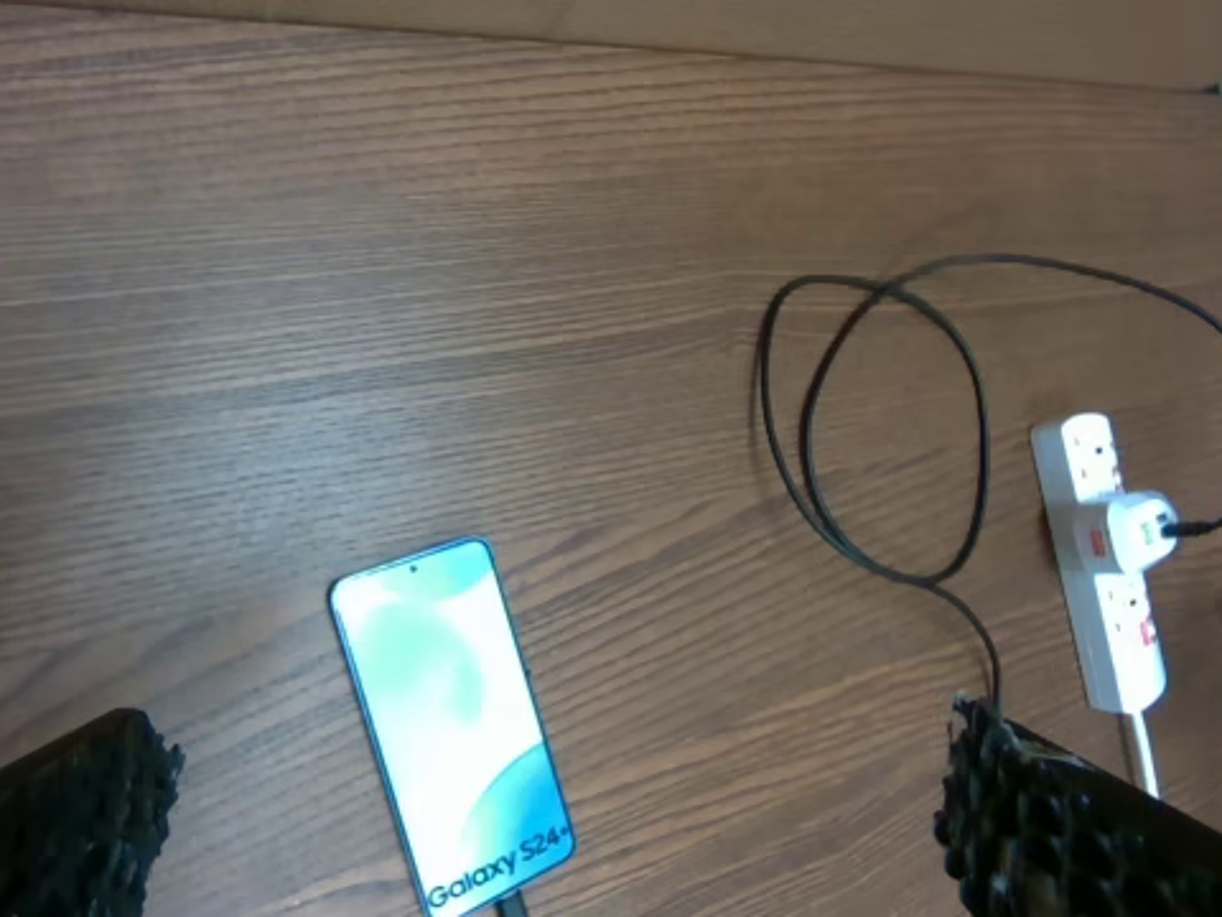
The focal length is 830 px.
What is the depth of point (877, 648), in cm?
49.7
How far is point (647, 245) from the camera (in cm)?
45.5
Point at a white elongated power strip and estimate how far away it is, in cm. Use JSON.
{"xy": [1075, 449], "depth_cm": 56.3}
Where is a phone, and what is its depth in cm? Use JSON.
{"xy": [418, 610], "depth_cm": 36.7}
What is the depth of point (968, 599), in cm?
53.8
